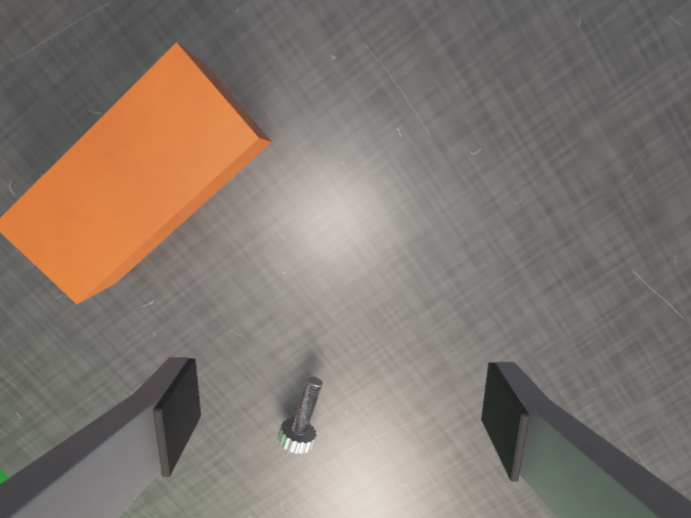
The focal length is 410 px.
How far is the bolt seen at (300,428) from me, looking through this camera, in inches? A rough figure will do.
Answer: 10 in
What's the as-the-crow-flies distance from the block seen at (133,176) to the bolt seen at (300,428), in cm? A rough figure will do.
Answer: 18 cm
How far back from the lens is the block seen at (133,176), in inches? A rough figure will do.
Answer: 8 in
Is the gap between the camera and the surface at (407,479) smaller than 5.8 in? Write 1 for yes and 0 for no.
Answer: 0
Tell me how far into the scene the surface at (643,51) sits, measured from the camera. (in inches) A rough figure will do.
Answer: 9 in
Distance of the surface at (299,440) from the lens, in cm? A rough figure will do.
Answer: 25 cm
